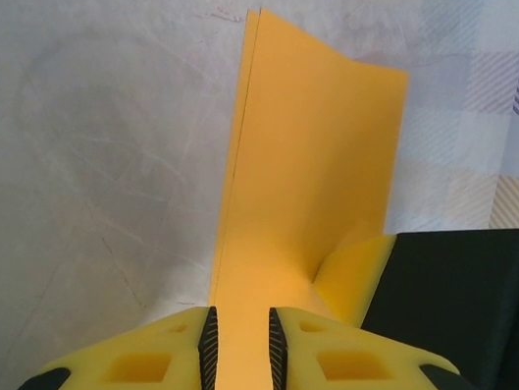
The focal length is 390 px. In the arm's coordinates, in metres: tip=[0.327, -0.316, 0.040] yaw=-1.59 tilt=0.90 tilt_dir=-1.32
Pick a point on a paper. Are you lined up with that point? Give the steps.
Paper: pixel (314, 159)
Going straight down, the gripper lands at: (186, 298)
Error right in the picture ≈ 0.061 m
Error up in the picture ≈ 0.029 m
Picture right, in the arm's axes = (cos(yaw), sin(yaw)) = (cos(-1.59), sin(-1.59)) = (-0.019, -1.000)
Picture up, in the arm's axes = (-sin(yaw), cos(yaw)) = (1.000, -0.019)
Move = error right · picture right + error up · picture up = 0.061 · (-0.019, -1.000) + 0.029 · (1.000, -0.019) = (0.028, -0.062) m
New position = tip + move = (0.327, -0.316) + (0.028, -0.062) = (0.355, -0.378) m
Distance to move = √(0.028² + (-0.062)²) = 0.068 m
Lined up (within 0.02 m)? 0.068 ≥ 0.02, so no
